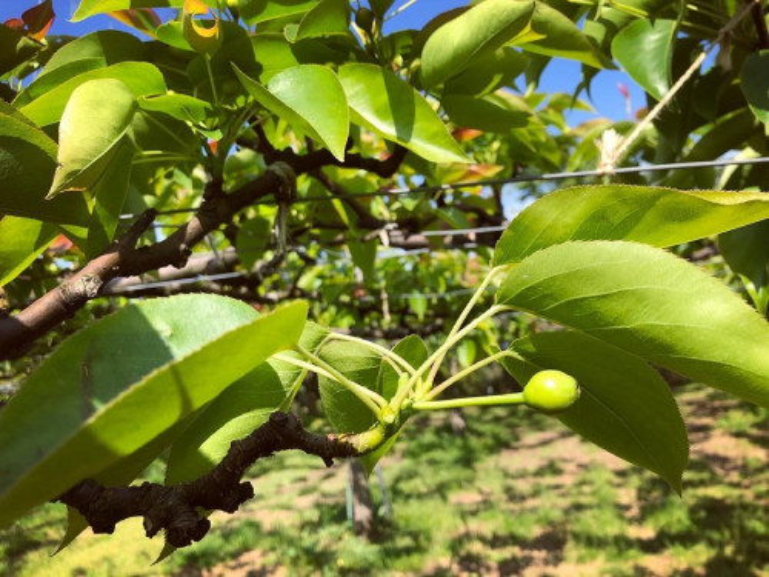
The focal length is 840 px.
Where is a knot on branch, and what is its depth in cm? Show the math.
Location: (205, 486)
Edges: (91, 523), (352, 437)
Span in the image = sqrt((352 - 91)**2 + (523 - 437)**2) = 275 px
Real span ~ 8.3 cm
Depth = focal length * real span / span in the image = 840 * 8.3 / 275 = 25.4 cm
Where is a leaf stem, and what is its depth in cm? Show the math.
Location: (460, 322)
Edges: (423, 386), (496, 266)
Span in the image = sqrt((496 - 423)**2 + (386 - 266)**2) = 140 px
Real span ~ 4.6 cm
Depth = focal length * real span / span in the image = 840 * 4.6 / 140 = 27.6 cm
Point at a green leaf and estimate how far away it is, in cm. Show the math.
Location: (612, 399)
Edges: (531, 334), (686, 460)
Span in the image = sqrt((686 - 531)**2 + (460 - 334)**2) = 200 px
Real span ~ 6.4 cm
Depth = focal length * real span / span in the image = 840 * 6.4 / 200 = 26.9 cm
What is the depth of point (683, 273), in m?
0.236
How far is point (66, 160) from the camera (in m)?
0.266
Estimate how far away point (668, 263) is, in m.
0.235
